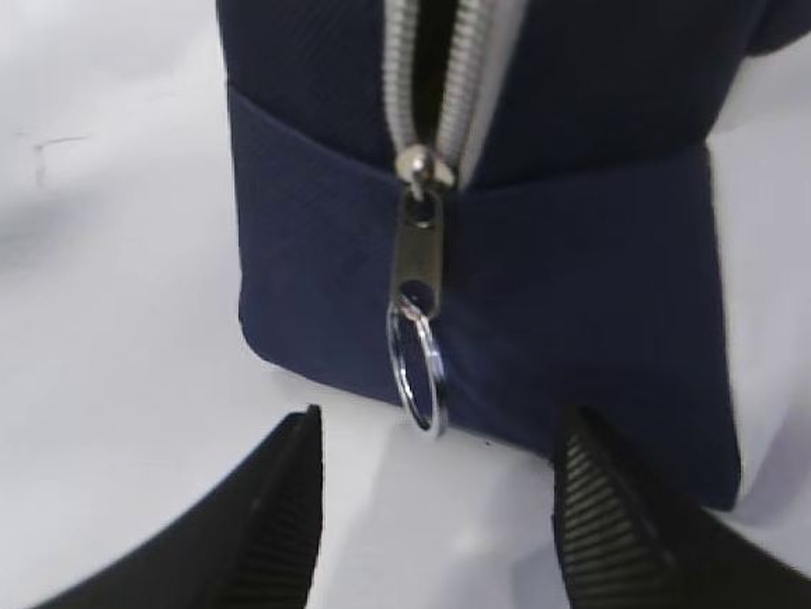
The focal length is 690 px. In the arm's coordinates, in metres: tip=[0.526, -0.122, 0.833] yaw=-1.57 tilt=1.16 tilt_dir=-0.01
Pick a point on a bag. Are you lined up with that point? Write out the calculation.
Bag: at (542, 126)
Going straight down, the gripper lands at: (428, 579)
Gap right in the picture ≈ 0.015 m
Gap up in the picture ≈ 0.031 m
Picture right, in the arm's axes = (cos(yaw), sin(yaw)) = (cos(-1.57), sin(-1.57)) = (0.001, -1.000)
Picture up, in the arm's axes = (-sin(yaw), cos(yaw)) = (1.000, 0.001)
Move = gap right * picture right + gap up * picture up = 0.015 * (0.001, -1.000) + 0.031 * (1.000, 0.001) = (0.031, -0.015) m
New position = tip + move = (0.526, -0.122) + (0.031, -0.015) = (0.557, -0.137) m
Length of the move = sqrt(0.031^2 + (-0.015)^2) = 0.034 m
Lined up (within 0.02 m)? 0.034 >= 0.02, so no
